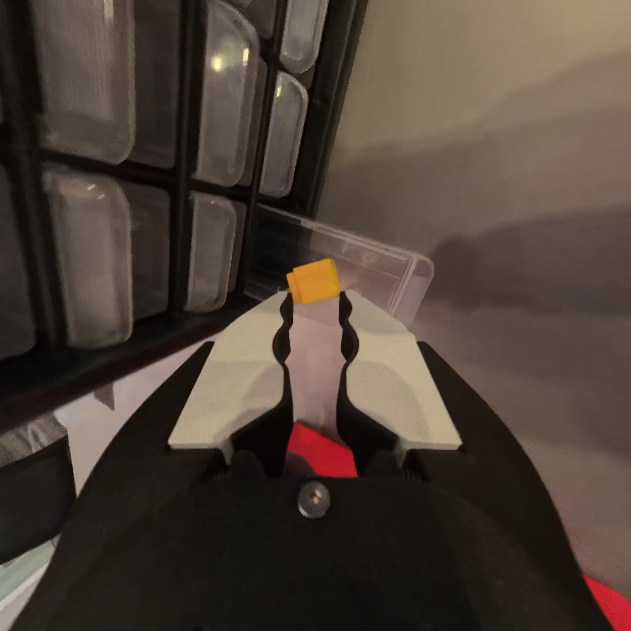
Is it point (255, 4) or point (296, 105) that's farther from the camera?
point (296, 105)

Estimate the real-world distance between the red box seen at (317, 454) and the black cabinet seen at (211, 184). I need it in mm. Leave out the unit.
215

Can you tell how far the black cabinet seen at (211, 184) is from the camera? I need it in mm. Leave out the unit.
117

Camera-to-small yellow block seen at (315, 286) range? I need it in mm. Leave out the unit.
132

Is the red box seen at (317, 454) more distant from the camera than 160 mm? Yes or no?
Yes.

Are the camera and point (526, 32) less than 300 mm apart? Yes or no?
Yes.

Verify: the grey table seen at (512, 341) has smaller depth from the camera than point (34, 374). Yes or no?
No.

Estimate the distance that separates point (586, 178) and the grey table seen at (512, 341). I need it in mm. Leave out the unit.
96

